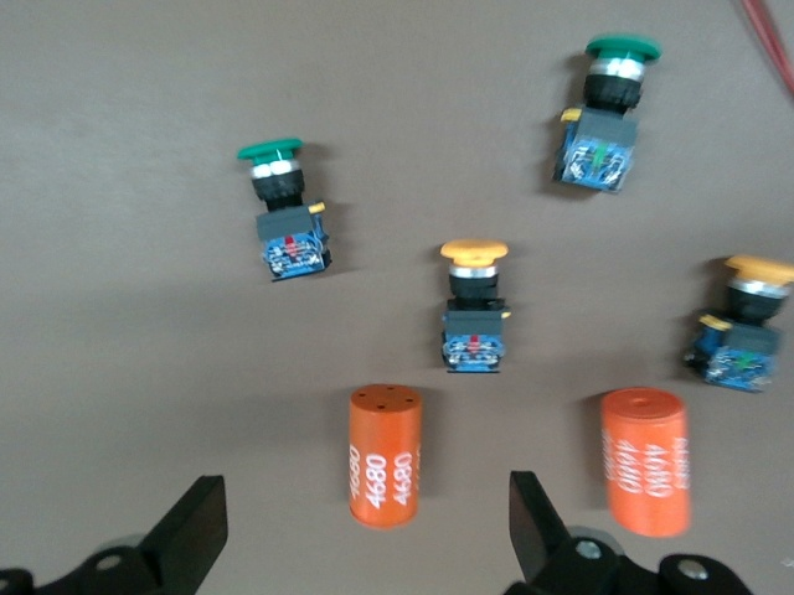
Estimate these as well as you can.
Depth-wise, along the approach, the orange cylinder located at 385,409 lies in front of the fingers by 12.4 cm.
